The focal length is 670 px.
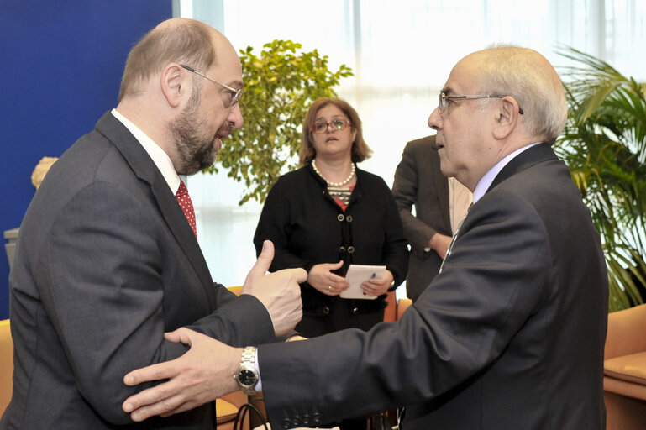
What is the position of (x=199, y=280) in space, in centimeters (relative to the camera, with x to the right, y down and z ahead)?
(-29, 15, 155)

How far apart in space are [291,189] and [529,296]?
7.57 feet

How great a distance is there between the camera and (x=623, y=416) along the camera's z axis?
3.65m

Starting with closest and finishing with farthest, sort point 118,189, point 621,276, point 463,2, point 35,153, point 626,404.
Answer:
point 118,189, point 626,404, point 621,276, point 35,153, point 463,2

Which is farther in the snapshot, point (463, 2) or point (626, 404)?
point (463, 2)

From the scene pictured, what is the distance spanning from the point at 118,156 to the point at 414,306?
0.74 metres

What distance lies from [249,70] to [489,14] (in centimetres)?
331

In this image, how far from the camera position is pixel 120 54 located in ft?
18.8

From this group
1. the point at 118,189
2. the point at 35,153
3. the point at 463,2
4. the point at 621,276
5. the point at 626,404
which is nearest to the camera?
the point at 118,189

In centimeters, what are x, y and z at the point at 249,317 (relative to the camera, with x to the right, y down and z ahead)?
(-17, 24, 157)

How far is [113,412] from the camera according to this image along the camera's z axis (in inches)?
52.2

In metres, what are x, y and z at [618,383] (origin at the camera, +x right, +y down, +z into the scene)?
(1.54, 0.88, 3.47)

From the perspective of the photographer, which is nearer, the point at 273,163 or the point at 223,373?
the point at 223,373

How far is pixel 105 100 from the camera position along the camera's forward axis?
5.67 meters

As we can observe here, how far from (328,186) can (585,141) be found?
7.30 feet

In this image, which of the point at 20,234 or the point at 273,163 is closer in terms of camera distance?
the point at 20,234

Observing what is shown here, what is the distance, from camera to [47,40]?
5.43m

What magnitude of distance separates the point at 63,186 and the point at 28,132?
4466 millimetres

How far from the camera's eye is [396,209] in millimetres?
3740

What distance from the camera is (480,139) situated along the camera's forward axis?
174 cm

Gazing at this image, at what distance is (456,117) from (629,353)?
256 cm

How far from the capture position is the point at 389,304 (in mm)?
4289

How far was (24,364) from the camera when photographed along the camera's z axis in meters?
1.46
